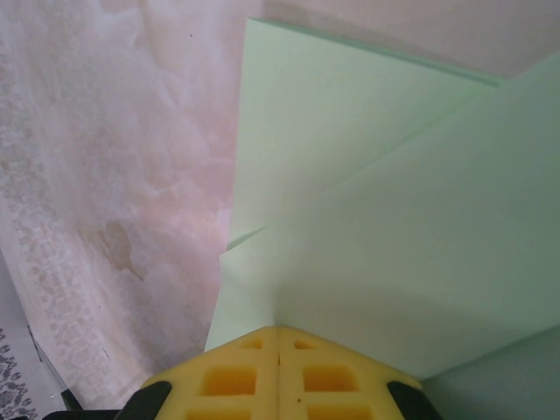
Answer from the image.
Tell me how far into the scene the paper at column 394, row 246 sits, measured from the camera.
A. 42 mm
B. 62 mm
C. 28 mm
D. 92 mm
B. 62 mm
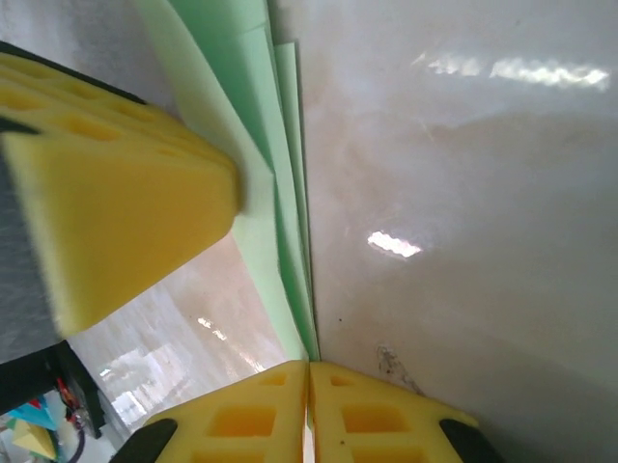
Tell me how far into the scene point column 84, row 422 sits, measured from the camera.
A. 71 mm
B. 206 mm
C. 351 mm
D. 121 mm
C. 351 mm
